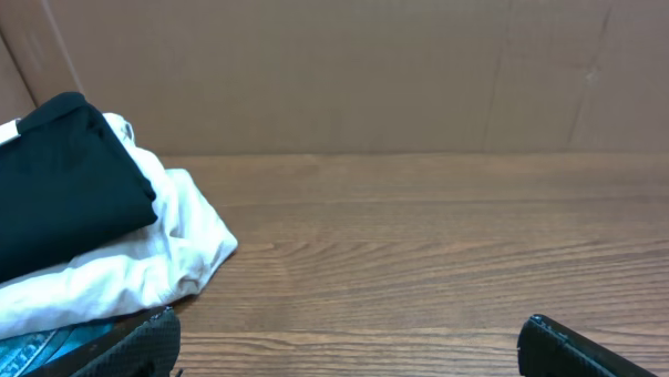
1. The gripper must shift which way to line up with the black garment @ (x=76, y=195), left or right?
left
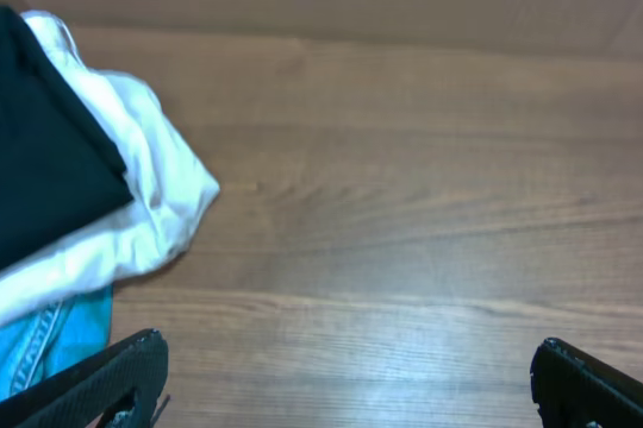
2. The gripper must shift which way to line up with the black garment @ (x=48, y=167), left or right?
left
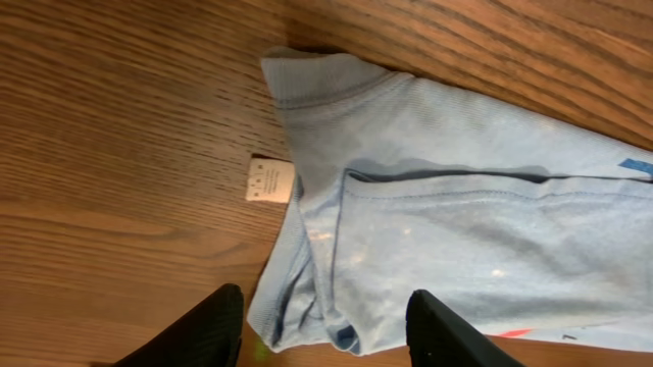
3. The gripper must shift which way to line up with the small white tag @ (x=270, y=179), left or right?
left
